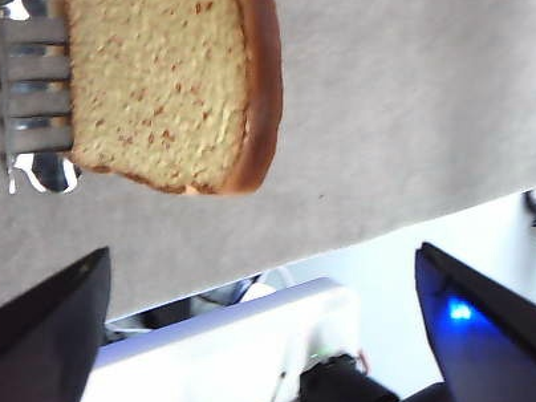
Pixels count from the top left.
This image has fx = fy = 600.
Distance from the jaw tips to the rack located at (37, 94) along the approach axis in centimeters? 19.4 centimetres
Distance from the jaw tips to the bread located at (161, 61) along the approach axis in centimeters? 14.6 centimetres
Is the bread located at (161, 61) left or right of the robot hand? left
Determine the left-right offset of the rack located at (37, 94) from the fingertips. Give it in centimeters. 12.0 centimetres to the left
